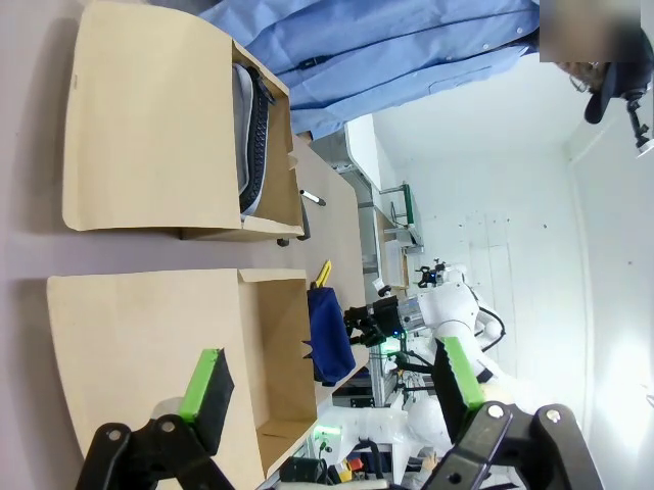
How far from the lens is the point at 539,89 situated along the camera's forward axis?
226.6 cm

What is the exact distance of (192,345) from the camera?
0.309m

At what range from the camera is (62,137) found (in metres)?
0.260

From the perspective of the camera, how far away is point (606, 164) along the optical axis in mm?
2425

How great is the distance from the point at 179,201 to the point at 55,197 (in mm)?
115

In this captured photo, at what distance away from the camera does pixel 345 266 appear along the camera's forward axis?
1.039 metres

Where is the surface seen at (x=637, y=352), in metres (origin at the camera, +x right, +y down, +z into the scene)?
(2.424, 0.799, 2.081)

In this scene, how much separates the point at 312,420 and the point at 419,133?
2.836 meters

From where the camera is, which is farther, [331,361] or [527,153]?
[527,153]

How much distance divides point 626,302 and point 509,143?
1746 mm

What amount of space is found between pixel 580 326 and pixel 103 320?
12.028ft

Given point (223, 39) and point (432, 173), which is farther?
point (432, 173)

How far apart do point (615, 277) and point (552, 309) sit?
700mm

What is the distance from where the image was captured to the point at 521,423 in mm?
89

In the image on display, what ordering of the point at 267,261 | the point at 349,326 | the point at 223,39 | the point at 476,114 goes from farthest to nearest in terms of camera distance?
1. the point at 476,114
2. the point at 349,326
3. the point at 267,261
4. the point at 223,39

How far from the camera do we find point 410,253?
2.834m

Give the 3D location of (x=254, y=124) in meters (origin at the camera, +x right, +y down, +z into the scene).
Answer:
(-0.095, -0.168, 0.466)

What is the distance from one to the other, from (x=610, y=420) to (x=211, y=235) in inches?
140.14

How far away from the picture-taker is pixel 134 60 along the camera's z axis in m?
0.276

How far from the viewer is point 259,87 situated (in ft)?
1.574

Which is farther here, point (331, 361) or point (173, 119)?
point (331, 361)

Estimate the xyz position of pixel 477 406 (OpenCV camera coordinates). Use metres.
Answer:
(0.044, 0.045, 0.095)

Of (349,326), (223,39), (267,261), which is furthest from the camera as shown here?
(349,326)
